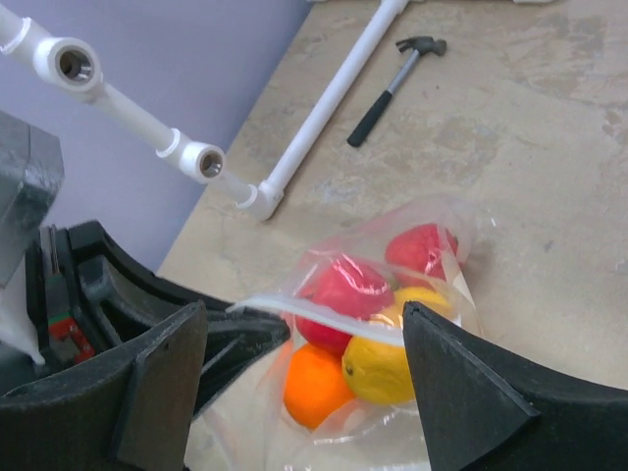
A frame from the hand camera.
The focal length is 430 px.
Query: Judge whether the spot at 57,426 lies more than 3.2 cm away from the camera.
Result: yes
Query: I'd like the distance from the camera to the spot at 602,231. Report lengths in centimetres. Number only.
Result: 35.8
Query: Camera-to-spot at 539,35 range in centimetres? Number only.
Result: 46.7
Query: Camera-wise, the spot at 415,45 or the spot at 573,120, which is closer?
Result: spot at 573,120
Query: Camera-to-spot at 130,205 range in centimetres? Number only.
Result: 60.1
